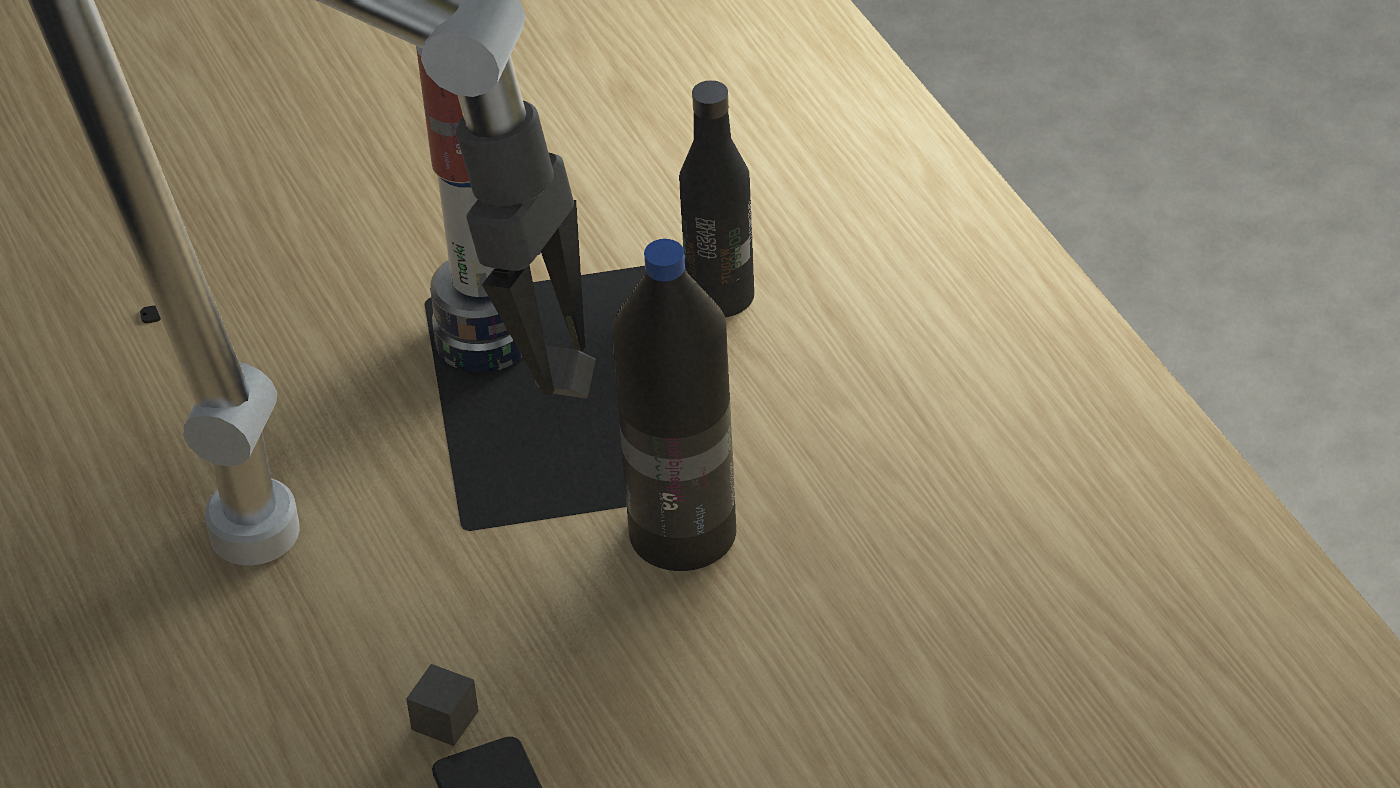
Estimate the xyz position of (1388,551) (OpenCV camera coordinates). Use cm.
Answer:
(81.6, 18.7, 390.9)

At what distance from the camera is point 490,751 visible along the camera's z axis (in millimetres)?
2534

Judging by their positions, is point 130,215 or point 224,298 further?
point 224,298

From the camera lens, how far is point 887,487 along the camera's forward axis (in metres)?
2.722

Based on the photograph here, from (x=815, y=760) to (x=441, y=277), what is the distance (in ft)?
1.874

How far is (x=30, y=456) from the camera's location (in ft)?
9.145

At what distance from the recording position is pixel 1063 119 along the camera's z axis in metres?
4.480

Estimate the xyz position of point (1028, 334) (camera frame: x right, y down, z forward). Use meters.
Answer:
(0.283, -0.051, 2.841)

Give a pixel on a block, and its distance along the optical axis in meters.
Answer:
[570, 371], 2.456 meters

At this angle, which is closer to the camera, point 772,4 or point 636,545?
point 636,545

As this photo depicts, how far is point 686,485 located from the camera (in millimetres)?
2594

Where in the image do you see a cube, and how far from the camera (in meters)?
[442, 704], 2.529 meters

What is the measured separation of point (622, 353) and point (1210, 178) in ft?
6.645

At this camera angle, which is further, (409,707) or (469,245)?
(469,245)

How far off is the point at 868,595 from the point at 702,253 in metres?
0.360

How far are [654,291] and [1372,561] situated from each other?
166.2 centimetres

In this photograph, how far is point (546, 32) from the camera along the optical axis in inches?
124.27

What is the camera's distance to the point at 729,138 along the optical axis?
2.756 meters

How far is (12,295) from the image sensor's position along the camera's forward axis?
2929mm
